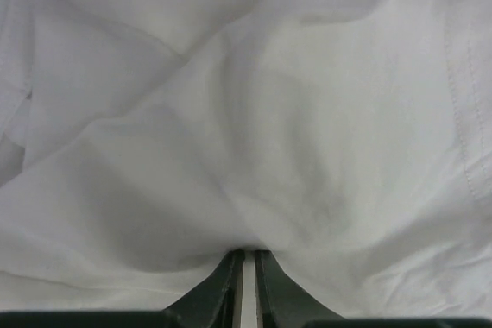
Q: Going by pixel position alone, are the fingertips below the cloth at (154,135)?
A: yes
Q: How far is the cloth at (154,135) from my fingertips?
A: 6.4 centimetres
